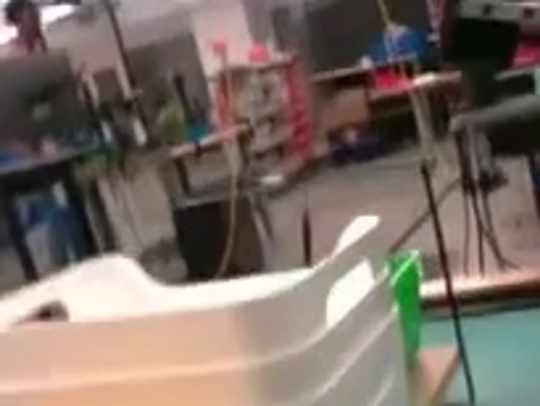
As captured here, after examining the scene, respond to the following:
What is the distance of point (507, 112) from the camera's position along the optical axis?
1.194 meters

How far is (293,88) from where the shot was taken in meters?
4.800

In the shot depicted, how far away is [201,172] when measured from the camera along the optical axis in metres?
4.855

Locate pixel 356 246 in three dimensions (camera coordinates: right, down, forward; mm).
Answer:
(44, 22, 424)

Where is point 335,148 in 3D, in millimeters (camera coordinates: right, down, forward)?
(374, -288, 4802)

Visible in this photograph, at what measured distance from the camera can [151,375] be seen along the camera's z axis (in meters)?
0.372

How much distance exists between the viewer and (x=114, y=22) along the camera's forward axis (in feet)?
15.684

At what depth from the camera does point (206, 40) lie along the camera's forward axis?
481.1cm

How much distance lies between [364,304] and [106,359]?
0.444 ft

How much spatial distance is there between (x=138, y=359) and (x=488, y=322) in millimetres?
447

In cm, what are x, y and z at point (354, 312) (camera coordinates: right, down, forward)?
(4.2, 5.5, 42.1)

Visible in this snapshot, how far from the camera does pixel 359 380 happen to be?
1.396ft

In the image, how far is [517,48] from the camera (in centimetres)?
44.2

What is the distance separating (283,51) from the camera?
15.690 ft
